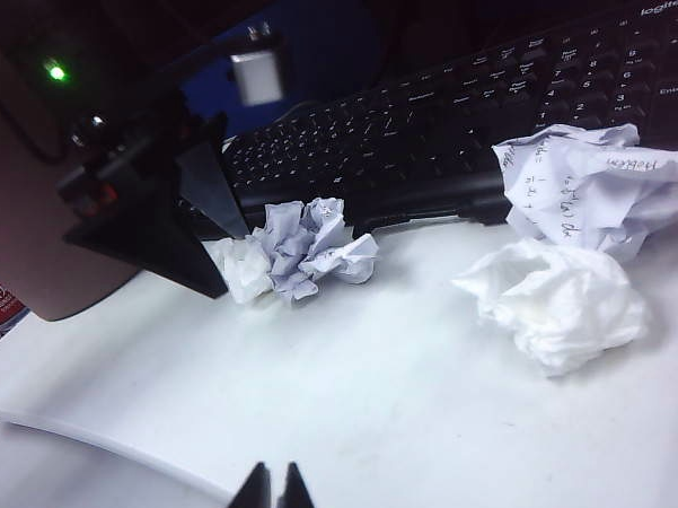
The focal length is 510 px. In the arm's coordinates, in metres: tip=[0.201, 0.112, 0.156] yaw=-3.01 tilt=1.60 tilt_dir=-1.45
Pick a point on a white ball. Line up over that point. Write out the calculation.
White ball: pixel (244, 268)
Going straight down, the gripper lands: below the image
Error right in the image ≈ -0.073 m
Error up in the image ≈ 0.204 m
Image right, in the arm's axes = (cos(yaw), sin(yaw)) = (cos(-3.01), sin(-3.01)) = (-0.991, -0.131)
Image up, in the arm's axes = (-sin(yaw), cos(yaw)) = (0.131, -0.991)
Move = error right * image right + error up * image up = -0.073 * (-0.991, -0.131) + 0.204 * (0.131, -0.991) = (0.099, -0.193) m
Target = tip + move = (0.201, 0.112) + (0.099, -0.193) = (0.300, -0.081) m
Distance to move = sqrt(0.099^2 + (-0.193)^2) = 0.217 m
Lined up before the move (within 0.02 m)? 0.217 >= 0.02, so no
